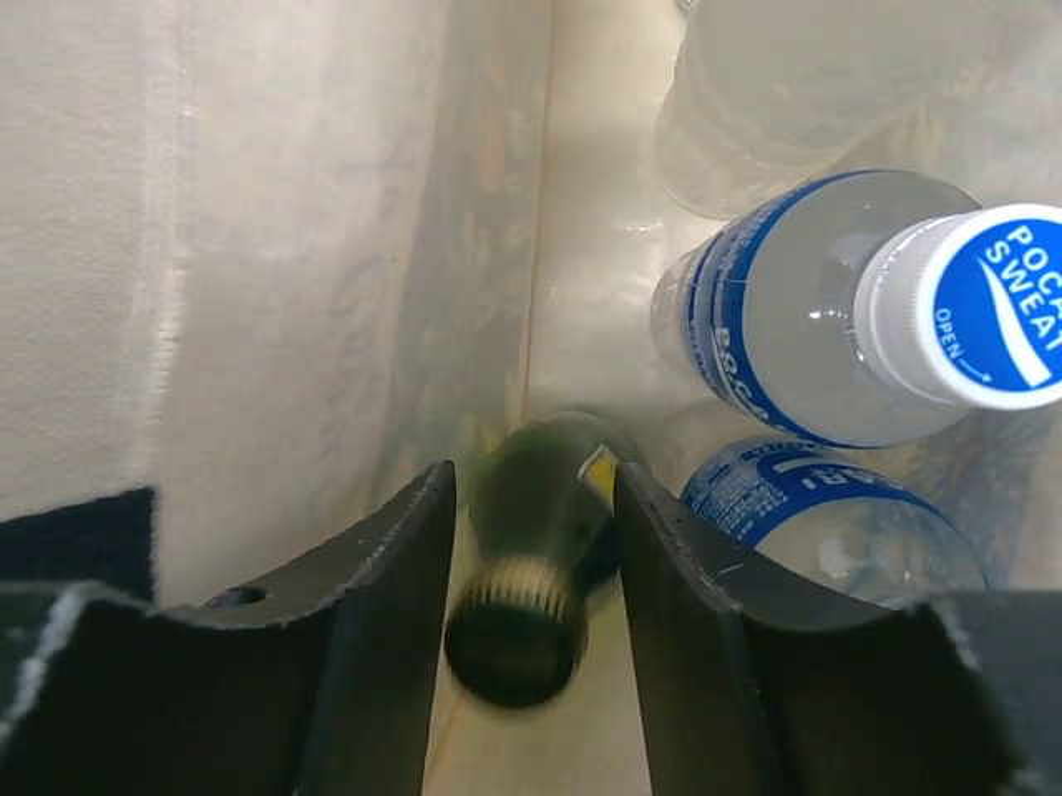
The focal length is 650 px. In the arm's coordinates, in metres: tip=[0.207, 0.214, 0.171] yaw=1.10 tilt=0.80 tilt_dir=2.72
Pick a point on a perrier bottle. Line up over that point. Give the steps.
Perrier bottle: pixel (533, 596)
Spot straight below the gripper: (552, 411)
Error right in the image ≈ 0.001 m
Error up in the image ≈ -0.021 m
Image right, in the arm's axes = (cos(yaw), sin(yaw)) = (cos(1.10), sin(1.10)) = (0.454, 0.891)
Image up, in the arm's axes = (-sin(yaw), cos(yaw)) = (-0.891, 0.454)
Move = error right × image right + error up × image up = 0.001 × (0.454, 0.891) + (-0.021) × (-0.891, 0.454) = (0.019, -0.009) m
New position = tip + move = (0.207, 0.214) + (0.019, -0.009) = (0.226, 0.205) m
Distance to move = √(0.019² + (-0.009)²) = 0.021 m
Lined up already (within 0.02 m)? 0.021 ≥ 0.02, so no
